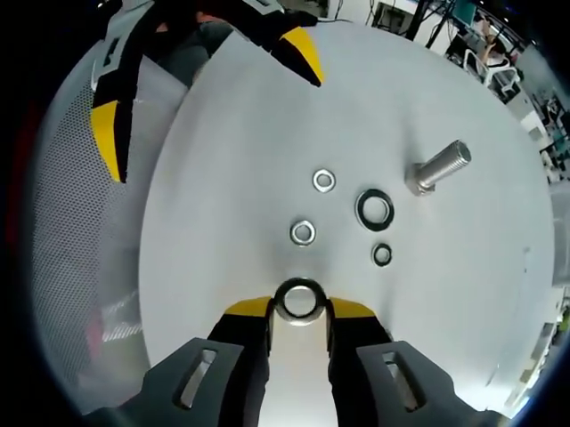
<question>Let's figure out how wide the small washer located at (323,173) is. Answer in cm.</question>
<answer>Best guess: 1.8 cm.</answer>
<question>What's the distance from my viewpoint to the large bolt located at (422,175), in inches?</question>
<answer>The camera is 5.0 in from the large bolt located at (422,175).</answer>
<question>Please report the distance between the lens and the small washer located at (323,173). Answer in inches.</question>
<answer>Roughly 5.9 in from the viewpoint.</answer>
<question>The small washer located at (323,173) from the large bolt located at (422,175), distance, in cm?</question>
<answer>About 8.6 cm, straight-line.</answer>
